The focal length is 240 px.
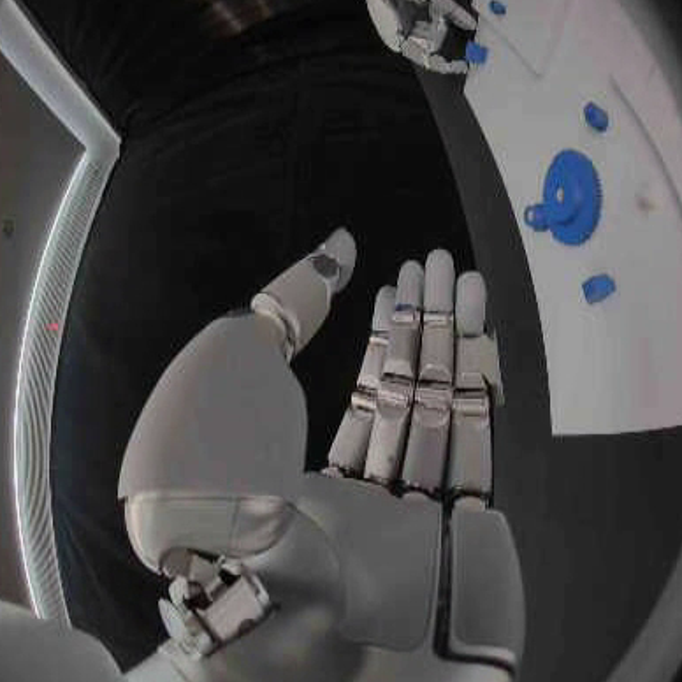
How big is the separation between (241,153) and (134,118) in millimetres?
1143

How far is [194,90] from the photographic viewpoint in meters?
0.908

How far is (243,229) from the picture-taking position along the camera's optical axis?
703 mm

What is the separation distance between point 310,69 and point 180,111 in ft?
2.468

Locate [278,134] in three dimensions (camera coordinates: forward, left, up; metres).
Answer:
(0.762, 0.225, 0.636)

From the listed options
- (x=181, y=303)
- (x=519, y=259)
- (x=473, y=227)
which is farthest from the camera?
(x=181, y=303)

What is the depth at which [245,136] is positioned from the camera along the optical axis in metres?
0.784

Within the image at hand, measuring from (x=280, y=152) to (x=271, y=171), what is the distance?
0.255ft

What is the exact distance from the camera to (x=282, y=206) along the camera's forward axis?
703 millimetres

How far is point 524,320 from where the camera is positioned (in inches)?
9.06

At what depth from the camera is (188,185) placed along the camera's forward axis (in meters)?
0.773

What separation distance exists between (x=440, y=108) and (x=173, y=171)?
107.7 centimetres

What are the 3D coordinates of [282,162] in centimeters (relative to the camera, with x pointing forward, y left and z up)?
(73.4, 19.8, 50.5)

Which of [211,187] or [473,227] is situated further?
[211,187]

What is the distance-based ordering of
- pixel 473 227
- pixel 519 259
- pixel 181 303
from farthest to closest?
1. pixel 181 303
2. pixel 473 227
3. pixel 519 259

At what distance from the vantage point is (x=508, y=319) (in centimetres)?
26.4

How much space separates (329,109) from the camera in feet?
2.497

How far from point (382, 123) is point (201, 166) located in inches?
29.12

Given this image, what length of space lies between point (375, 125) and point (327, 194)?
0.307 meters

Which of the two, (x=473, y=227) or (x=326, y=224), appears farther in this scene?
(x=326, y=224)

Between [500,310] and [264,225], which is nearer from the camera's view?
[500,310]

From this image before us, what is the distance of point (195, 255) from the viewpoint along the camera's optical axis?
0.700 metres

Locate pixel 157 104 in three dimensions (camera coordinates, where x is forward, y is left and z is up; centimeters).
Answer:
(90.9, 111.2, 119.9)
